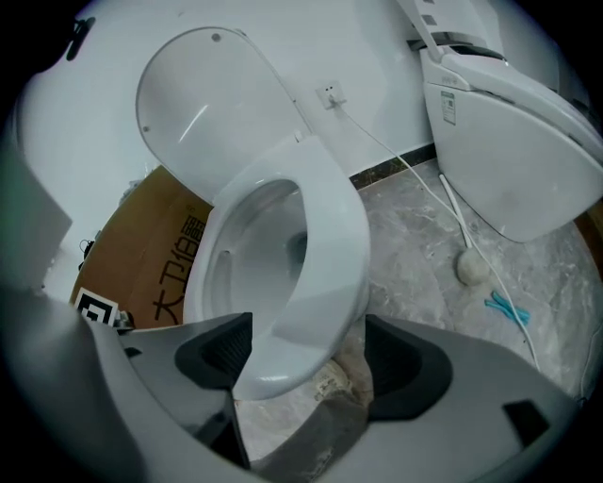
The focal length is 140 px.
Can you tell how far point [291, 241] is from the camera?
It's roughly 44.4 centimeters from the lens.
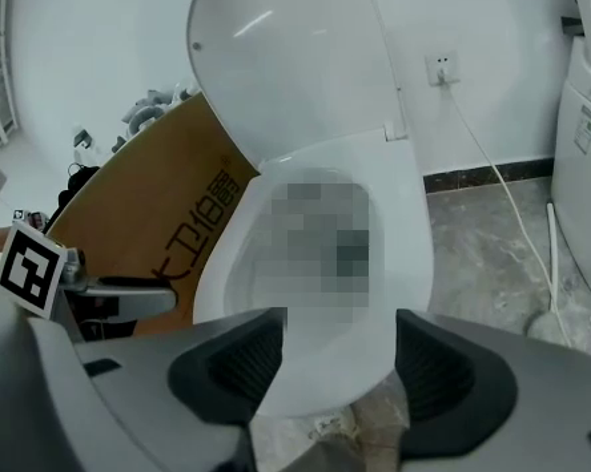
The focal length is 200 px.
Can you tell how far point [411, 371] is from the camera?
It's roughly 7.8 centimeters from the lens.
